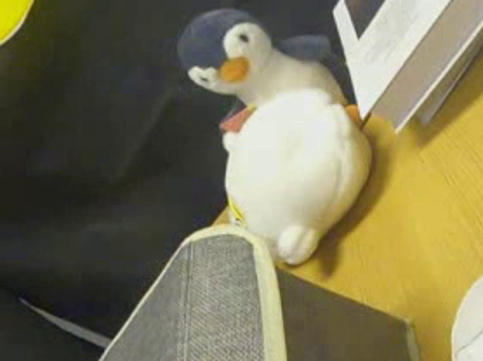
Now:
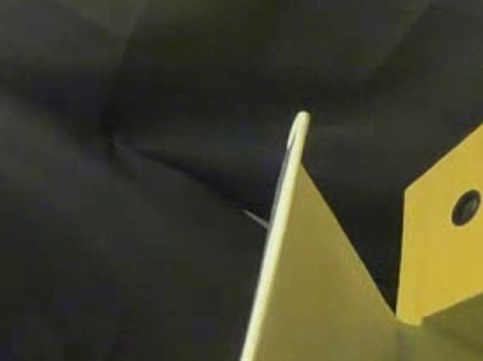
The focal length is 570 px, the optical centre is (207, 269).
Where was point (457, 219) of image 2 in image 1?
hidden
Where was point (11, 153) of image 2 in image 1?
out of view
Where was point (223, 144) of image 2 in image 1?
[4, 246]
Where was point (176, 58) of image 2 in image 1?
out of view
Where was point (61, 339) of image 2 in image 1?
out of view
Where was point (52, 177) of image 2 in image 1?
out of view
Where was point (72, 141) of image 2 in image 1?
out of view
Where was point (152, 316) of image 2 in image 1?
out of view
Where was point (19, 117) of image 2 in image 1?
out of view
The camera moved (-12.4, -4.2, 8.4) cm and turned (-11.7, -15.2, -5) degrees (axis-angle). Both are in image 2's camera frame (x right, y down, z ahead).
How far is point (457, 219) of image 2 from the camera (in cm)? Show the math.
In image 1: hidden, so can't triangulate
Depth by eye ≈ 71.7 cm
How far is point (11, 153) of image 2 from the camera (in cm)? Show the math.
In image 1: out of view, so can't triangulate
Depth by eye ≈ 96.3 cm
